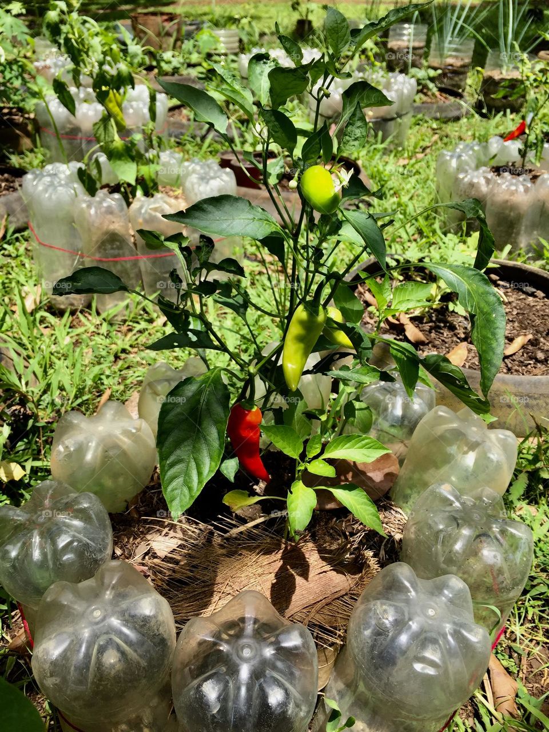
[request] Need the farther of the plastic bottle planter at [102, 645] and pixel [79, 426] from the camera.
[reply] Pixel [79, 426], it's more distant.
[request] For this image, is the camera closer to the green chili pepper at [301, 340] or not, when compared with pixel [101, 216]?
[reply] Yes.
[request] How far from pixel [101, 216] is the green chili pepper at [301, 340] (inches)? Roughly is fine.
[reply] It comes to 21 inches.
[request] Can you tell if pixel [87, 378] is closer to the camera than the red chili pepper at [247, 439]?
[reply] No.
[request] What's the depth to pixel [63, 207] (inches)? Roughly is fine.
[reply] 53 inches or so.
